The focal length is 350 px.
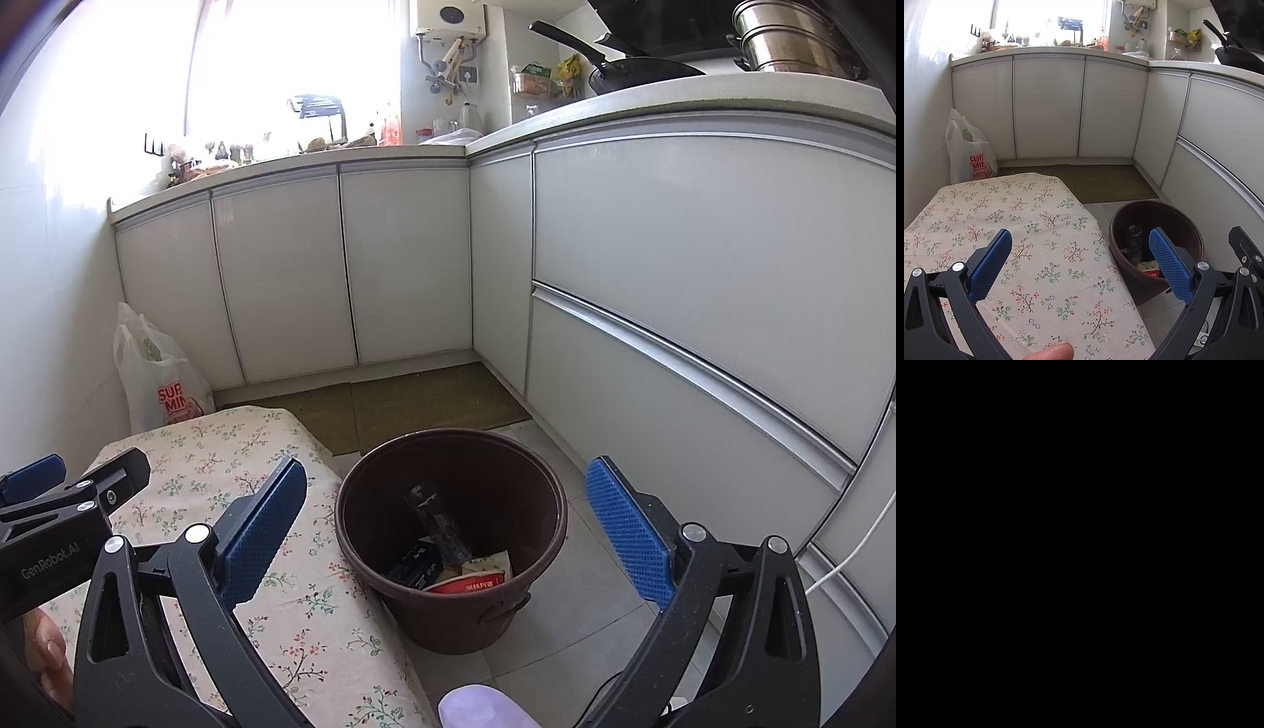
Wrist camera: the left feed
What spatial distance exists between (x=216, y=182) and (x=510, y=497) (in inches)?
43.35

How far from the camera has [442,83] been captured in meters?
1.219

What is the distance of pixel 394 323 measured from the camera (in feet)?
3.708

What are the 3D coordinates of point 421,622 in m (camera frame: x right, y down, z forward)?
(-0.030, 0.286, 0.309)

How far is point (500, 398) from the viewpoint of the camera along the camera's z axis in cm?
110.3

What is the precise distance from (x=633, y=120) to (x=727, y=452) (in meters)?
0.496

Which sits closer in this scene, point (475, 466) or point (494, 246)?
point (475, 466)

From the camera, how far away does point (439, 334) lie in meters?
1.195

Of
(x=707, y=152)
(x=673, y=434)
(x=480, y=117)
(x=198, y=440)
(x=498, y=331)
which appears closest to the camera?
(x=707, y=152)

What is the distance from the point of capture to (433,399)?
1101mm

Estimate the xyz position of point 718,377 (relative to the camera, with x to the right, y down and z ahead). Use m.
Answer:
(0.345, 0.013, 0.344)

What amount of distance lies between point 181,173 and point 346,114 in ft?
2.633

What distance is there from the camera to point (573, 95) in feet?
3.353

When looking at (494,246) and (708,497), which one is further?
(494,246)

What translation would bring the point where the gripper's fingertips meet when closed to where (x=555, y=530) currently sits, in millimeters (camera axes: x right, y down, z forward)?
(110, 132, 187)

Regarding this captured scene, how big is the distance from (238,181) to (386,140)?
32.54 inches

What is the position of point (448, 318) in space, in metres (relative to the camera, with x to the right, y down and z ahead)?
(-0.004, -0.169, 1.177)

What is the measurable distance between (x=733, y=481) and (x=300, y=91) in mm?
1972

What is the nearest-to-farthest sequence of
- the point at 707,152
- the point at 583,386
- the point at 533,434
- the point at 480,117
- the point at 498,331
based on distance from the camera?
the point at 707,152 < the point at 583,386 < the point at 533,434 < the point at 498,331 < the point at 480,117

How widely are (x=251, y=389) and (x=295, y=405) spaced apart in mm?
187

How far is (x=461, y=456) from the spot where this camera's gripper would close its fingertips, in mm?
366

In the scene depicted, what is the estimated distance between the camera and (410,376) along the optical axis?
1.242 meters

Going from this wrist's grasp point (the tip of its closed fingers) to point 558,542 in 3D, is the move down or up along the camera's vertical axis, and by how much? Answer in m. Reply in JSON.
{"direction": "down", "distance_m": 0.137}

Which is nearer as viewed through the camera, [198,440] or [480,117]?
[198,440]

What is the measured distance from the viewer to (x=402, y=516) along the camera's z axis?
0.492 meters

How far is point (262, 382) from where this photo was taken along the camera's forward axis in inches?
42.10

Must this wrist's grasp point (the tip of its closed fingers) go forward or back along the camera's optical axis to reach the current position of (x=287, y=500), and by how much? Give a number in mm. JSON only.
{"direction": "back", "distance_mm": 39}
